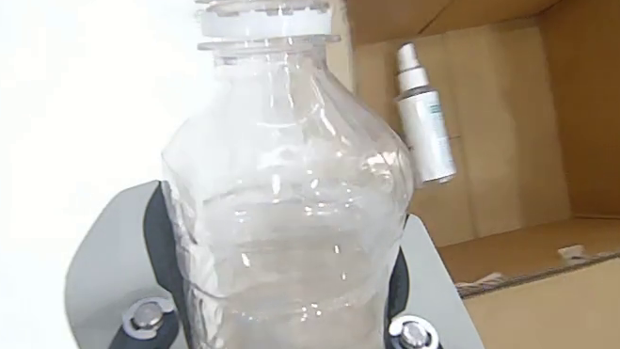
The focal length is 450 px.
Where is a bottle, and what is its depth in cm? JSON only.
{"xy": [287, 182], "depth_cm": 9.2}
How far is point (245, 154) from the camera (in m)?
0.093
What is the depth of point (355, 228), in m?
0.097
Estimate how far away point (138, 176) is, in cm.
43.4
